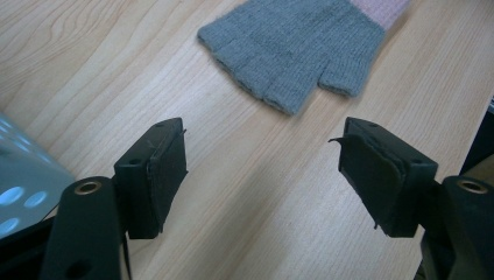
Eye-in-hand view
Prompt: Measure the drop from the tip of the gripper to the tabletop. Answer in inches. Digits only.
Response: 2.1

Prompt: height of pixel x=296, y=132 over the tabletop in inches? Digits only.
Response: 0.0

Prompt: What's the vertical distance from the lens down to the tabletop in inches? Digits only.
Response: 6.0

